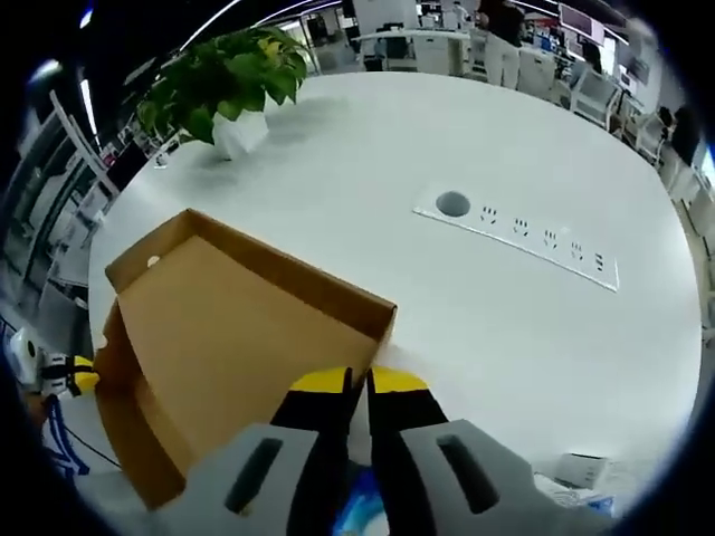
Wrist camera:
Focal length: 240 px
Prompt: I'd like to know which is nearer the camera: the spot at (369,238) or the spot at (533,343).
[A] the spot at (533,343)
[B] the spot at (369,238)
Response: A

Prompt: Is the spot at (560,296) more in the foreground than the spot at (318,220)?
[A] No
[B] Yes
Response: B

Prompt: For this image, is the spot at (393,65) less than 100 centimetres away from the camera?
[A] No
[B] Yes
Response: A

Prompt: Please compute the straight-line distance between the spot at (369,238) and the spot at (426,145).
[A] 4.1 centimetres
[B] 19.4 centimetres
[C] 8.9 centimetres
[D] 1.9 centimetres
Response: B

Prompt: Any idea how far the spot at (533,343) is from the spot at (560,296)?
[A] 1.3 centimetres
[B] 6.3 centimetres
[C] 3.7 centimetres
[D] 2.1 centimetres
Response: B

